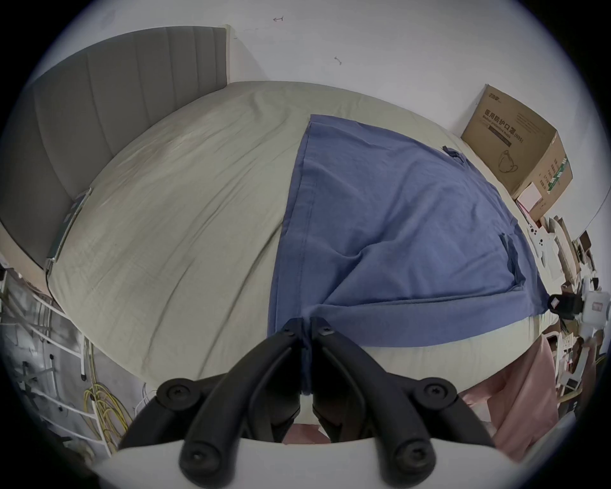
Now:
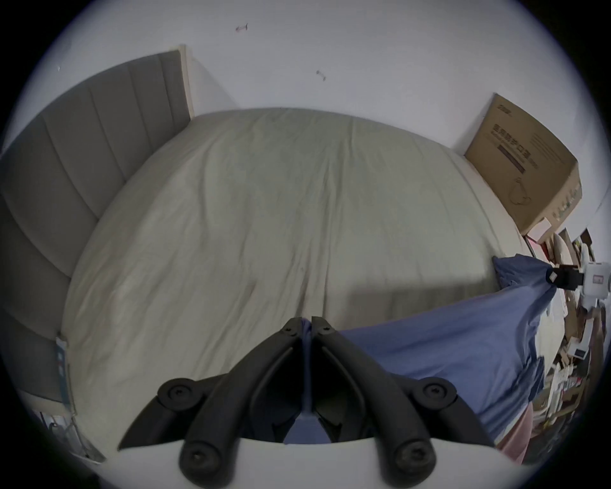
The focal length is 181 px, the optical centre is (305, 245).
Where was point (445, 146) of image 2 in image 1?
[444, 128]
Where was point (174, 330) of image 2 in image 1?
[230, 147]
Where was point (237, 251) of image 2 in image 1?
[282, 123]
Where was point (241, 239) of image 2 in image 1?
[285, 120]
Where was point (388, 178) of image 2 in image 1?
[384, 120]
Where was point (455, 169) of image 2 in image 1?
[446, 137]
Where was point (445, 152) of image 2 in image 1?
[440, 128]
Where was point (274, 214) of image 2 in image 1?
[306, 115]
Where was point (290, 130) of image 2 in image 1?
[313, 92]
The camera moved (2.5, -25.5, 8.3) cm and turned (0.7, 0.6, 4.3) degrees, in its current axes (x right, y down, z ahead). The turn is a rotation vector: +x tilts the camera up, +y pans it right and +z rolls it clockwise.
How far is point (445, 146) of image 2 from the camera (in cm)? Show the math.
Same point in image 1: (444, 128)
Lens distortion: too large to triangulate
Estimated depth ≈ 69.2 cm
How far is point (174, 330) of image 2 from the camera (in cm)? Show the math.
Same point in image 1: (230, 147)
Lens distortion: too large to triangulate
Estimated depth ≈ 17.2 cm
